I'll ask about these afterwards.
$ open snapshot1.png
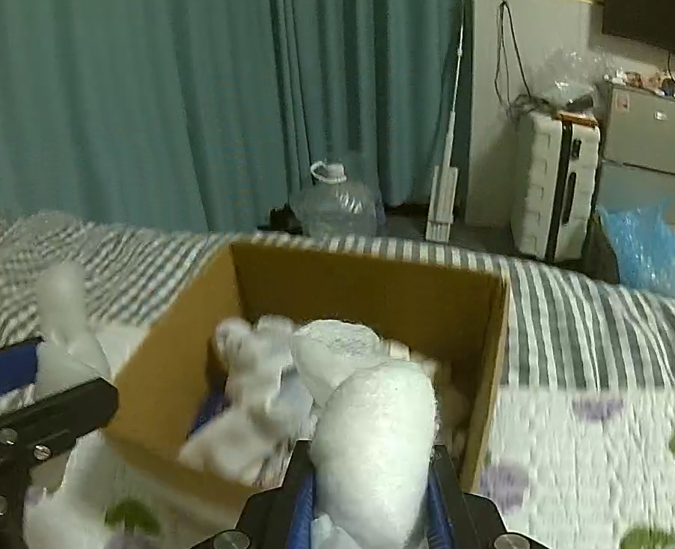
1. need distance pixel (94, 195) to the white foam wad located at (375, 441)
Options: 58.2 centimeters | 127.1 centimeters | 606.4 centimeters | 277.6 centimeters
127.1 centimeters
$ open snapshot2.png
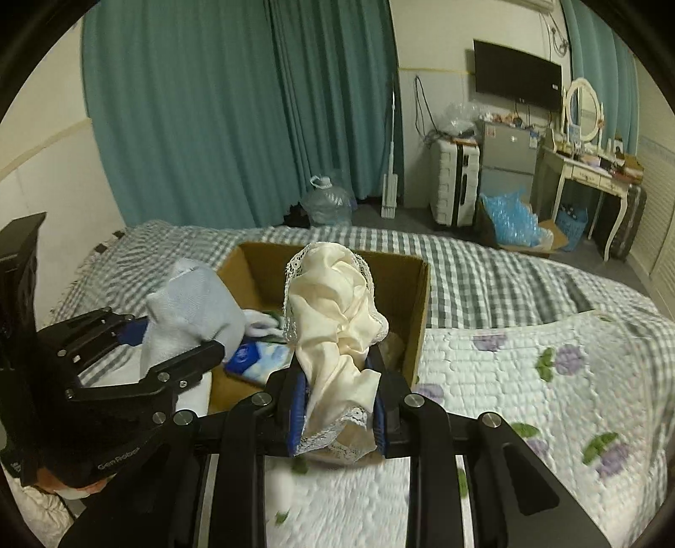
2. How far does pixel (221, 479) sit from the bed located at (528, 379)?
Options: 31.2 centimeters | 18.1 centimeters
31.2 centimeters
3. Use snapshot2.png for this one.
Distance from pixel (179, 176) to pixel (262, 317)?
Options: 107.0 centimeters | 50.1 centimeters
107.0 centimeters
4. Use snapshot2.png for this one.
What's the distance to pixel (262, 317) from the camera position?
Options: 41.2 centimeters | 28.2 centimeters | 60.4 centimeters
28.2 centimeters
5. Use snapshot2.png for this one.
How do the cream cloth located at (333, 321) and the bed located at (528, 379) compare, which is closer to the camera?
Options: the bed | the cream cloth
the cream cloth
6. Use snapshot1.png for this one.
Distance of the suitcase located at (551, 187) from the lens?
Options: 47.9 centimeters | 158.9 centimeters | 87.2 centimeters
158.9 centimeters
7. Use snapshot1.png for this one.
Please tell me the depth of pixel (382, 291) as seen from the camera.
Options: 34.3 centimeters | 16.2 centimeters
34.3 centimeters
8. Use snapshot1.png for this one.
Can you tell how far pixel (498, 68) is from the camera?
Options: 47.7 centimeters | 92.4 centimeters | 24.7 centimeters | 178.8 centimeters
178.8 centimeters
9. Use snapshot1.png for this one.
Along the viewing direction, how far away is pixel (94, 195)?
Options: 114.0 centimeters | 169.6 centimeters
114.0 centimeters
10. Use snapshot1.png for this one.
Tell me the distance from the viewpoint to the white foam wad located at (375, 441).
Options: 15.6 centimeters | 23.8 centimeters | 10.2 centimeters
10.2 centimeters
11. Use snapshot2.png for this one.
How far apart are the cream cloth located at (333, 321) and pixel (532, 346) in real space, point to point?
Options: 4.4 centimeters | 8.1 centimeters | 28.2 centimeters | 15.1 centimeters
28.2 centimeters
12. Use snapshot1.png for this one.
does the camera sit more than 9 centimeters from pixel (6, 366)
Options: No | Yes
Yes
